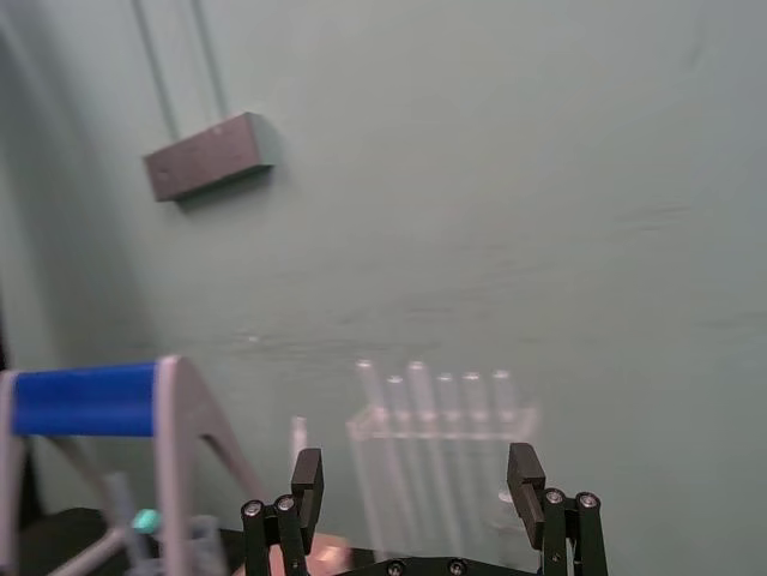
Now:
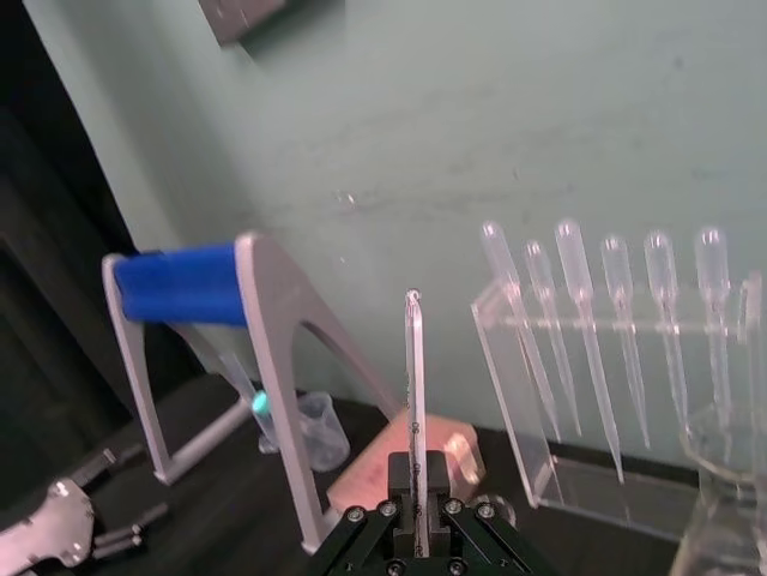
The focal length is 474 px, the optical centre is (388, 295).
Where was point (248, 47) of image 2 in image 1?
[182, 205]
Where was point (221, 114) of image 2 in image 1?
[141, 253]
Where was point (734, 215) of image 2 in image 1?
[550, 373]
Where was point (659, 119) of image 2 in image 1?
[496, 299]
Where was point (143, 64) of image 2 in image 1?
[73, 201]
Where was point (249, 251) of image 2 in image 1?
[171, 368]
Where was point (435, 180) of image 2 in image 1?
[330, 330]
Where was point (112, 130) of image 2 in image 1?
[17, 252]
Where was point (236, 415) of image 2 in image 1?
[101, 550]
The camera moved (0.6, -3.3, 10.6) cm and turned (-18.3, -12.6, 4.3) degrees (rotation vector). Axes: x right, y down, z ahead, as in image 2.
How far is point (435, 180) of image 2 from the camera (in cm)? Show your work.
Same point in image 1: (330, 330)
Lens distortion: small
With the camera's turn undone = (330, 330) rotated by (18.3, 12.6, -4.3) degrees = (432, 176)
Disparity in y = 176 - 180 = -4 px, too small to triangulate
Depth by eye ≈ 68.9 cm
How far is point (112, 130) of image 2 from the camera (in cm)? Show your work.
Same point in image 1: (17, 252)
Lens distortion: small
With the camera's turn undone = (17, 252) rotated by (18.3, 12.6, -4.3) degrees = (137, 130)
Disparity in x = 137 - 112 = 25 px
Pixels from centre = 137 - 388 = -251 px
Depth = (focal length · move right - pixels from centre · move ahead) / disparity = (474 · 0.6 - (-251) · 10.6) / 25 = (284.4 - (-2660.6)) / 25 = 2945 / 25 = 117.8 cm
